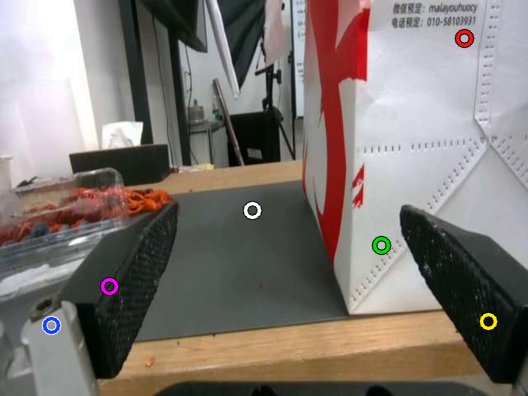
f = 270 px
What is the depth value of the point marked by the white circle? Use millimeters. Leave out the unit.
465

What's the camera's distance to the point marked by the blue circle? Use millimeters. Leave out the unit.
66

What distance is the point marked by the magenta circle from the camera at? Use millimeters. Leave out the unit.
75

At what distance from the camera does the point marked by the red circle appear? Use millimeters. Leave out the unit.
177

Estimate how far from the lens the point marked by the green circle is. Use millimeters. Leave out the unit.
200

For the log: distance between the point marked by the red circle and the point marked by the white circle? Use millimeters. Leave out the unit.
342

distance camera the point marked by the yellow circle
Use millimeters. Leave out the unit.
75

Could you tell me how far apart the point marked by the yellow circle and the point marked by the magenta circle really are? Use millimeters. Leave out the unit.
108

